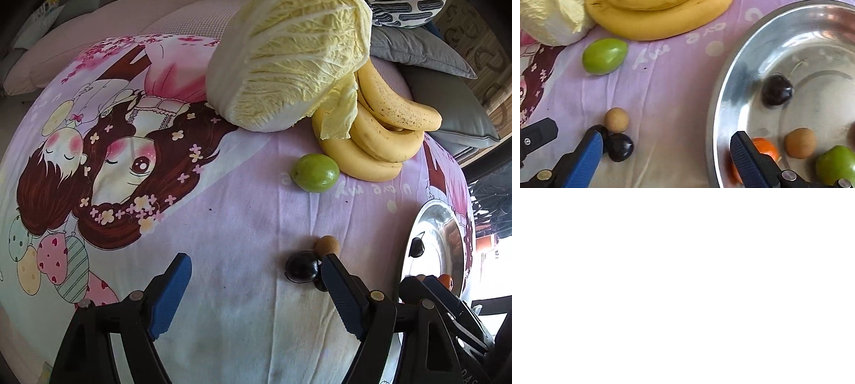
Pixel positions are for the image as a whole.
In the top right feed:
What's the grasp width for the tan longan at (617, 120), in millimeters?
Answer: Approx. 25 mm
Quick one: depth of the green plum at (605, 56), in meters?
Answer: Approx. 0.218 m
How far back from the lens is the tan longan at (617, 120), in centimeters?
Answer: Approx. 19.5 cm
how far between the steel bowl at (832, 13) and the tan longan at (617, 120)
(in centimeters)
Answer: Approx. 23.6 cm
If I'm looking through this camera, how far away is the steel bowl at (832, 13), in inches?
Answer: Approx. 5.8 in
